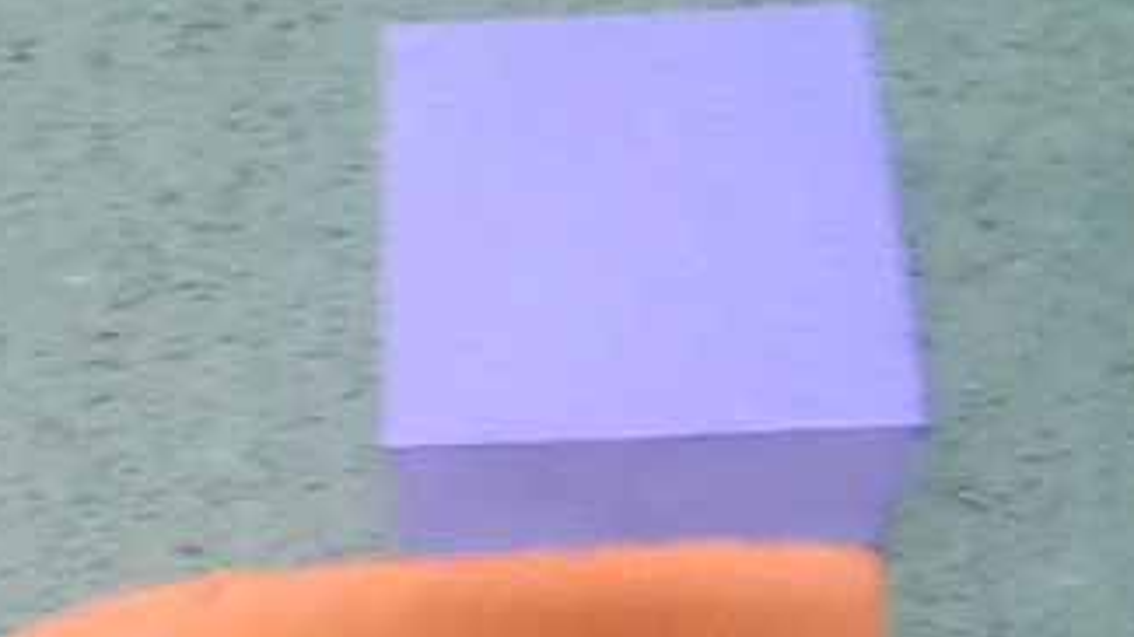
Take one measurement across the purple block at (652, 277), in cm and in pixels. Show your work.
Actual size: about 6.0 cm
Edge pixels: (386, 284), (904, 271)
Size in the image = sqrt((904 - 386)^2 + (284 - 271)^2) = 518 px
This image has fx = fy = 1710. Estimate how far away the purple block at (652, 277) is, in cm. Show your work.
Distance from the camera = focal length * actual size / size in the image = 1710 * 6.0 / 518 = 19.8 cm
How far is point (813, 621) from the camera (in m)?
0.107
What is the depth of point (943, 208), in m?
0.274
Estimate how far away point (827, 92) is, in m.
0.211
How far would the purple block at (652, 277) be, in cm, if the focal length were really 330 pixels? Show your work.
Distance from the camera = focal length * actual size / size in the image = 330 * 6.0 / 518 = 3.8 cm
